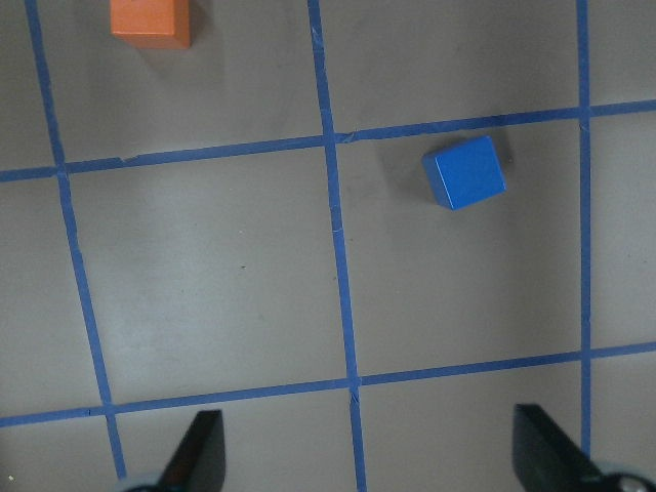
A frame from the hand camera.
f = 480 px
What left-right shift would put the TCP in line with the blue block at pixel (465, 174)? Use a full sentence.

The lateral move that lines the hand up with the blue block at pixel (465, 174) is 3.9 inches to the right.

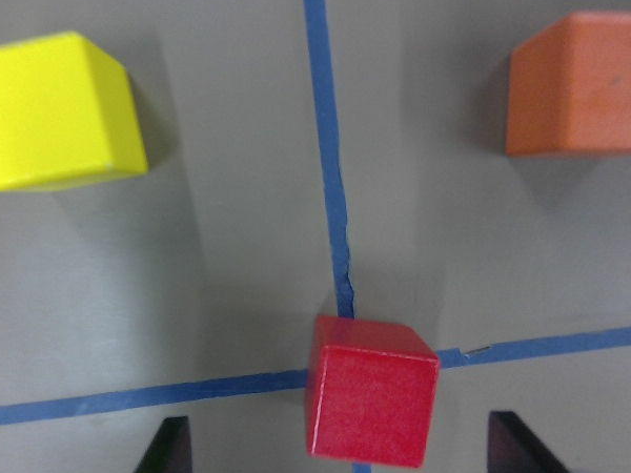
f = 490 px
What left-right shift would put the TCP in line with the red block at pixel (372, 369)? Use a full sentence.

The lateral move that lines the hand up with the red block at pixel (372, 369) is 0.7 inches to the right.

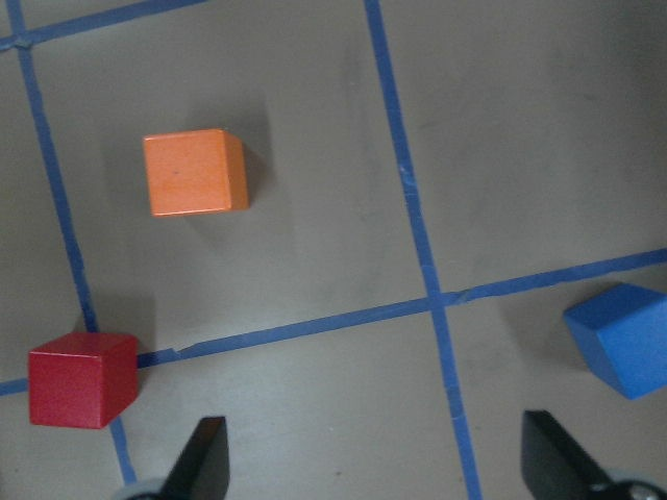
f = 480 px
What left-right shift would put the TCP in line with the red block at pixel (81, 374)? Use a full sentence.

The lateral move that lines the hand up with the red block at pixel (81, 374) is 6.8 inches to the left.

